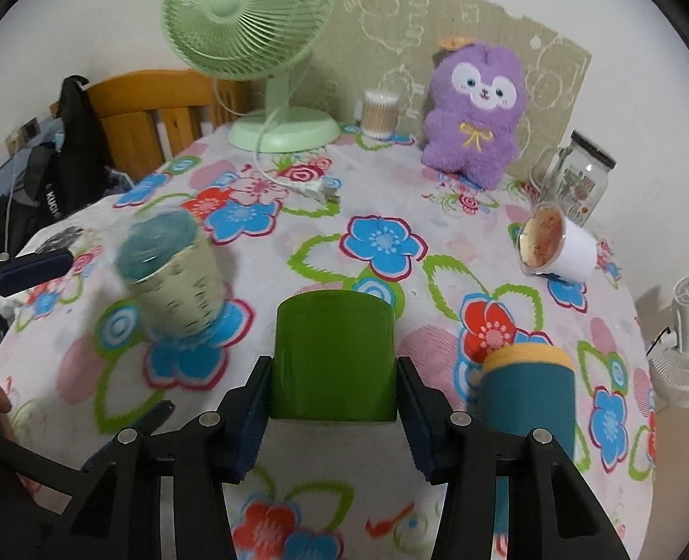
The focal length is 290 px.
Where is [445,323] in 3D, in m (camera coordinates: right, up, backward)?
(0.076, -0.032, -0.204)

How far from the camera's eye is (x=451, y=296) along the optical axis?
221 millimetres

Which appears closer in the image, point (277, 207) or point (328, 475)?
point (328, 475)

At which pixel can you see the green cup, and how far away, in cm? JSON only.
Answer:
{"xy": [335, 357], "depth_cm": 9.3}

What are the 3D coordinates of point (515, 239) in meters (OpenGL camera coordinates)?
(0.199, 0.049, -0.289)

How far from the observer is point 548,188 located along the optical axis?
30.2cm

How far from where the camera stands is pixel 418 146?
1.364 ft

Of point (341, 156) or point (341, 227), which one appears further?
point (341, 156)

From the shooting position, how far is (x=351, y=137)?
16.05 inches

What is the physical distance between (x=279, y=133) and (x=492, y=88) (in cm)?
29.6

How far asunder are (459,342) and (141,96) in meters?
0.779

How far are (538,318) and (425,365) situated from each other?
0.131m

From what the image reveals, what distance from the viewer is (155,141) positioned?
566mm

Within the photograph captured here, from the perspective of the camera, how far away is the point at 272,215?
263 mm

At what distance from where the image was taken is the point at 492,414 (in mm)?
128

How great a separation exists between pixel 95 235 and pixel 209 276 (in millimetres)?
210

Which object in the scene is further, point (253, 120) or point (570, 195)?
point (253, 120)

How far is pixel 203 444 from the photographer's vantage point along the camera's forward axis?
6.1 cm

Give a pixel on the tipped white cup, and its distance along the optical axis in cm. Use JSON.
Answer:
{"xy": [555, 248], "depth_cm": 22.2}
